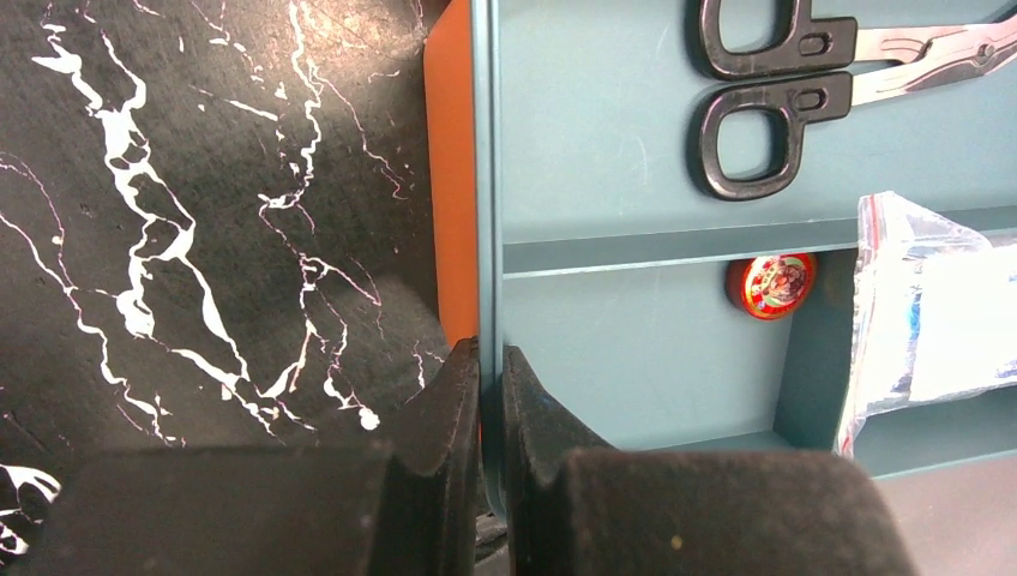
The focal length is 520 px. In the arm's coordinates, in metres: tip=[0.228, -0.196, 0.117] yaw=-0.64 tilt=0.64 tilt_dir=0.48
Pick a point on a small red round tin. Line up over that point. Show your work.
Small red round tin: at (771, 285)
Spot straight below the gripper: (425, 266)
Offset right in the picture: about 0.126 m
Offset up in the picture: about 0.003 m
Picture right, in the arm's axes = (cos(yaw), sin(yaw)) = (cos(-0.64), sin(-0.64)) = (0.802, -0.597)
Picture up, in the arm's axes = (-sin(yaw), cos(yaw)) = (0.597, 0.802)
Move = offset right * picture right + offset up * picture up = 0.126 * (0.802, -0.597) + 0.003 * (0.597, 0.802) = (0.103, -0.073) m
Goal = tip + move = (0.228, -0.196) + (0.103, -0.073) = (0.331, -0.269) m
Distance to move = sqrt(0.103^2 + (-0.073)^2) = 0.126 m
Lined up to begin with (within 0.02 m)? 0.126 >= 0.02, so no
